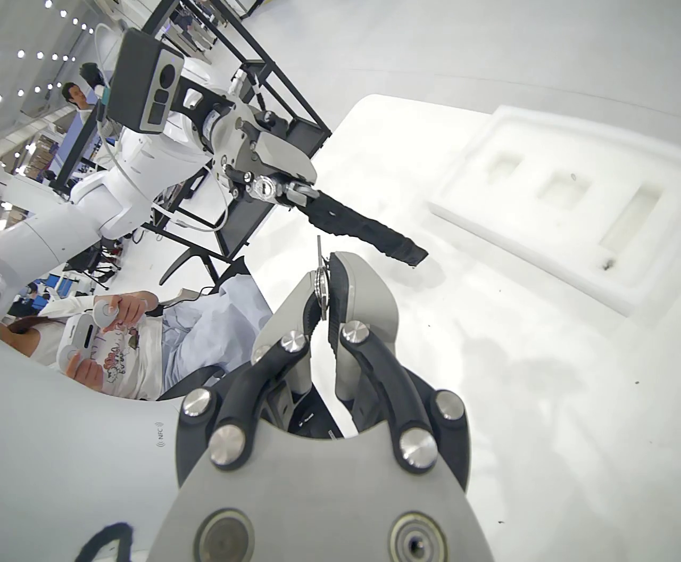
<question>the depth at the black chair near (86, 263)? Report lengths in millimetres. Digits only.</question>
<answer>3390</answer>
